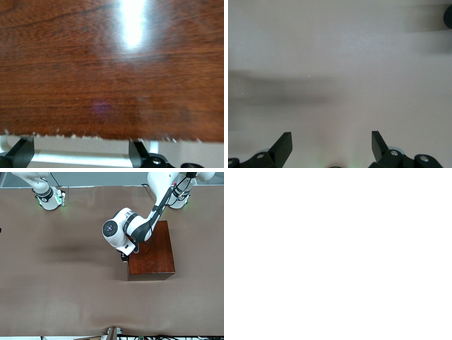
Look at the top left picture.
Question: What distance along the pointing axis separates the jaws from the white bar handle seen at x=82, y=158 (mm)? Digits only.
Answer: 12

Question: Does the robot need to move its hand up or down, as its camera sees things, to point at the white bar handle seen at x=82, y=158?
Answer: down

